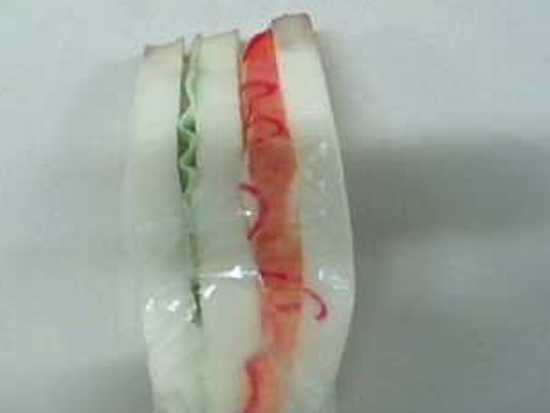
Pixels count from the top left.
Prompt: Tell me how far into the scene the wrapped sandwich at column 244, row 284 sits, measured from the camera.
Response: 135 millimeters.

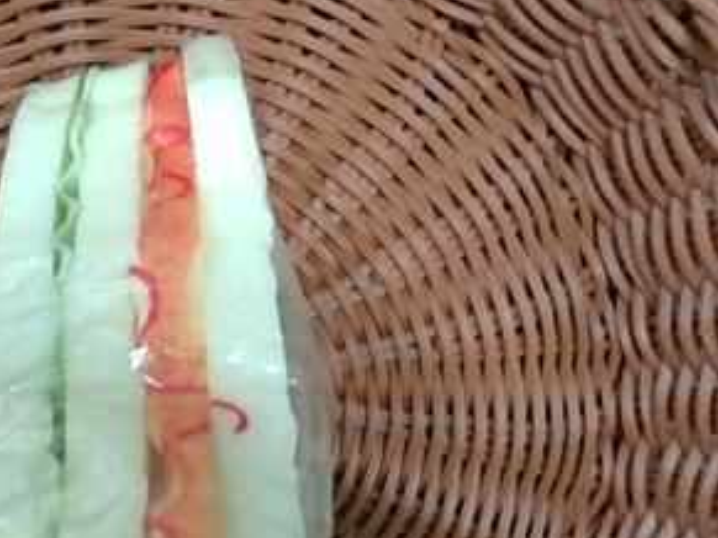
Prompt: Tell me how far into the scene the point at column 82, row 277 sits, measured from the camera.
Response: 156 millimeters.

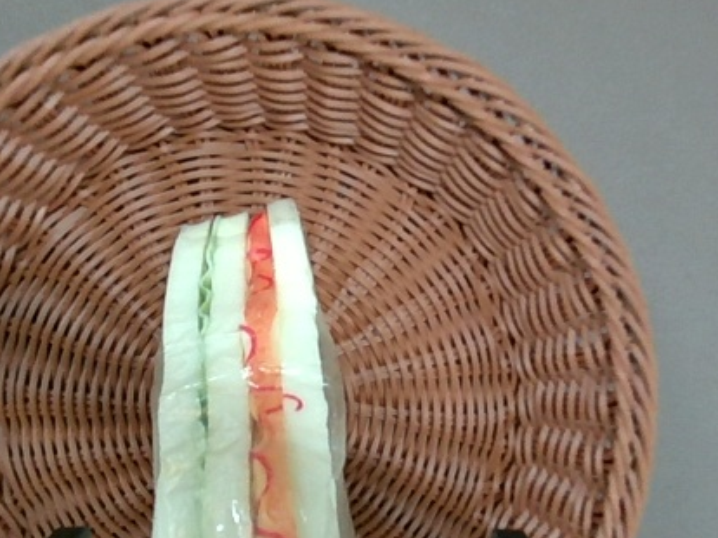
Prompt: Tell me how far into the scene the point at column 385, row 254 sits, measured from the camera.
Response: 273 millimeters.

